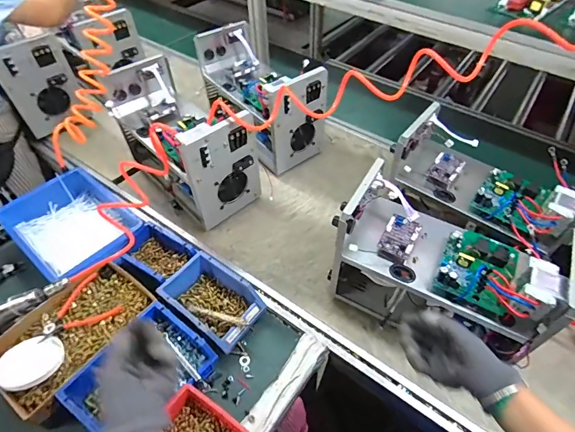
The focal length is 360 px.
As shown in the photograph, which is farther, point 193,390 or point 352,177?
point 352,177

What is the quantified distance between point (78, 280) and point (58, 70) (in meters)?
0.72

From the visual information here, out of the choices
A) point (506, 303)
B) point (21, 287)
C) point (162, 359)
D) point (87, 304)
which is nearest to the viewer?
point (162, 359)

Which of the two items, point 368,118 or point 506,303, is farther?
point 368,118

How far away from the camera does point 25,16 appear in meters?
1.06

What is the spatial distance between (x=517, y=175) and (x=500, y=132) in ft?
0.91

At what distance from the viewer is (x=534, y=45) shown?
771 mm

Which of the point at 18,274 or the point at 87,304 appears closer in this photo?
the point at 87,304

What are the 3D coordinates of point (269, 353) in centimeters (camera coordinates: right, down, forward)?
(-3.1, 26.8, 71.5)

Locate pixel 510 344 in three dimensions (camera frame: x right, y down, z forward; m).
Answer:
(0.383, 0.219, 0.602)

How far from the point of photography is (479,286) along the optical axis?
59.6cm

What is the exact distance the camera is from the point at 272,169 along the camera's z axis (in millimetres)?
1066

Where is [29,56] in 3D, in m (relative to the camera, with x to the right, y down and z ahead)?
(-0.712, -0.445, 1.059)

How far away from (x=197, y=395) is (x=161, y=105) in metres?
0.69

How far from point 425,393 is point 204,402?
0.41 meters

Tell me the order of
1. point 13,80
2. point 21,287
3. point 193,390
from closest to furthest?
point 193,390 < point 21,287 < point 13,80

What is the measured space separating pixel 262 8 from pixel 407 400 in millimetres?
1147

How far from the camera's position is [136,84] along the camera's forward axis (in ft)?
3.17

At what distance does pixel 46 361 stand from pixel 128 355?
0.34 m

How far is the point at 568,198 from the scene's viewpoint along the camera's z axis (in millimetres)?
647

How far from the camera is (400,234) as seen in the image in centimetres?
68.0

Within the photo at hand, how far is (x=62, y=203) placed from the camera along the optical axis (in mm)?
960

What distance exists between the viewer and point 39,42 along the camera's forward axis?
3.472 ft
